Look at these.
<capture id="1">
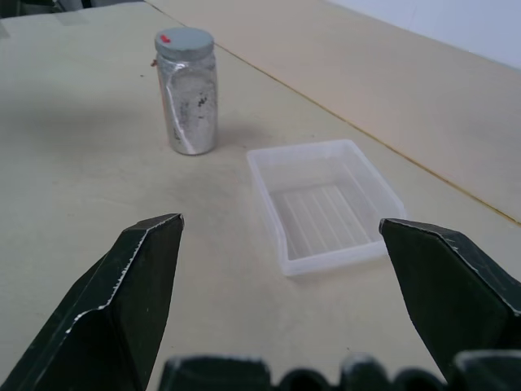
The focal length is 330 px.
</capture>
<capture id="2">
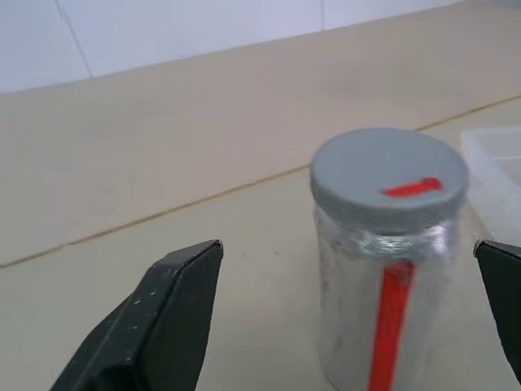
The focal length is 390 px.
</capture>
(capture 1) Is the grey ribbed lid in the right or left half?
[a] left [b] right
a
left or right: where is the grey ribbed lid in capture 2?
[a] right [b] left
a
